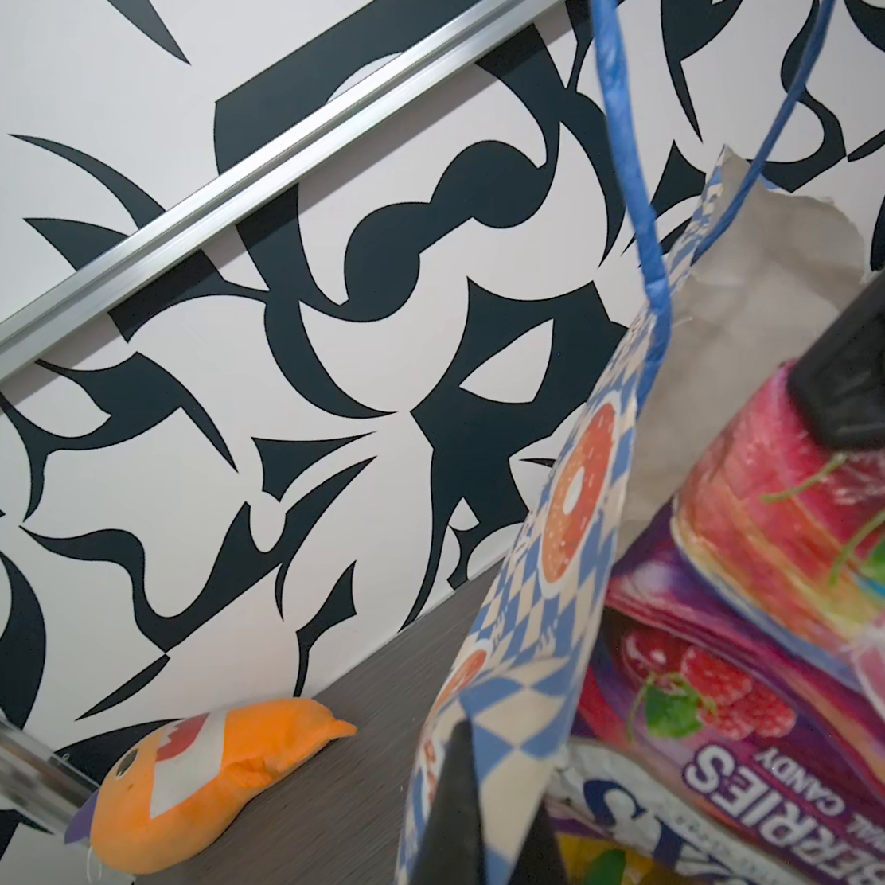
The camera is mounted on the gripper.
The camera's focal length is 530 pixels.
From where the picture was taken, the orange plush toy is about 43 centimetres away.
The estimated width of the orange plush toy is 10 centimetres.
